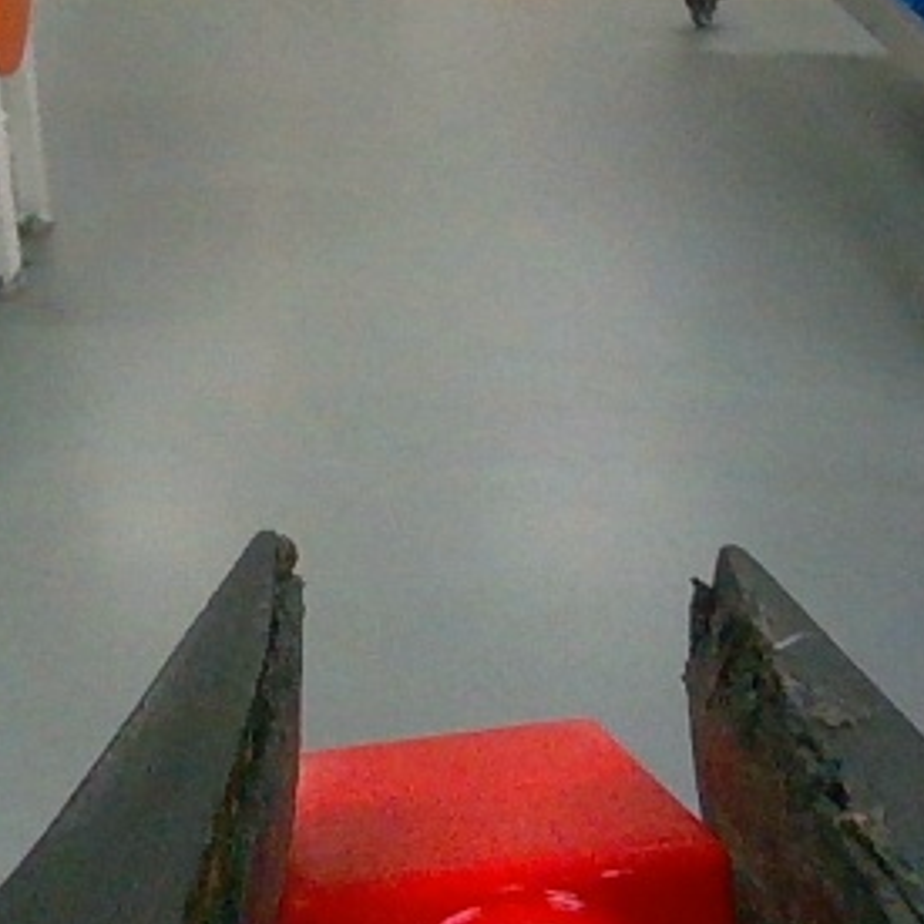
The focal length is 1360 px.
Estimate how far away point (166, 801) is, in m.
0.071
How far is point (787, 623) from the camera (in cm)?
8.4
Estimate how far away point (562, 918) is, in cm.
8.5
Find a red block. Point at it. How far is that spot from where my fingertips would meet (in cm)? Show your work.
Where the fingertips would meet: pixel (472, 603), depth ≈ 10.1 cm
Red block: pixel (509, 902), depth ≈ 8.5 cm
Ahead = object depth - fingertip depth = 8.5 - 10.1 = -1.6 cm
Right of the fingertips ≈ 0.1 cm
Down from the fingertips ≈ 1.5 cm
Distance = √(ahead² + right² + down²) = √((-1.6)² + 0.1² + 1.5²) = 2.2 cm
